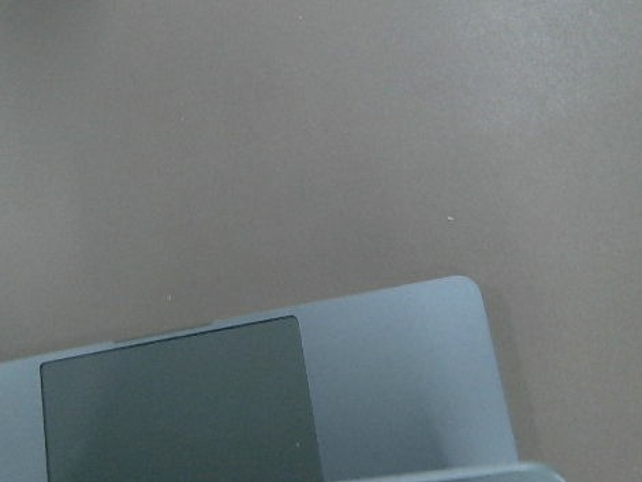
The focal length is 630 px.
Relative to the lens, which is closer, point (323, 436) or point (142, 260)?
point (323, 436)

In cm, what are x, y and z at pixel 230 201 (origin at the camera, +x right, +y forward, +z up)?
(-4.7, 32.9, 2.1)

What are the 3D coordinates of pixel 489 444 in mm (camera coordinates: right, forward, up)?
(73, 273, -88)

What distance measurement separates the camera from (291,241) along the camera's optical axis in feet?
1.043

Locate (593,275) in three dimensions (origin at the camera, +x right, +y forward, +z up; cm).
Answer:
(12.3, 28.7, -1.5)

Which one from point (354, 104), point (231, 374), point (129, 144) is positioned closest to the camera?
point (231, 374)

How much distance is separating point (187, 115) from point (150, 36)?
55 mm

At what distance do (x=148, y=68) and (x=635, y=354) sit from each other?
28.6cm

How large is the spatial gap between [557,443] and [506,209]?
107 mm

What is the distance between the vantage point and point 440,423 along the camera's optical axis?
27.9cm

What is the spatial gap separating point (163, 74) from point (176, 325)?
140 mm

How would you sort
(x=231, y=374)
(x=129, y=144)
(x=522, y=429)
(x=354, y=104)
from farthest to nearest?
1. (x=129, y=144)
2. (x=354, y=104)
3. (x=231, y=374)
4. (x=522, y=429)

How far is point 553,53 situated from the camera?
31.1cm

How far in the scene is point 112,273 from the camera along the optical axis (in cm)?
33.4

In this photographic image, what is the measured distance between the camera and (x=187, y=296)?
323 millimetres

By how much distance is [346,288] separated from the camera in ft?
1.007

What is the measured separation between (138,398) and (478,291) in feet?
0.561

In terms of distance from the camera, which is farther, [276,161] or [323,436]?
[276,161]

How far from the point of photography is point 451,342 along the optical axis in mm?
285

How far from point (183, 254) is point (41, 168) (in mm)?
103

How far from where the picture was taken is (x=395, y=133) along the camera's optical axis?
0.319 m

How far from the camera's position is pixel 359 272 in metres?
0.308
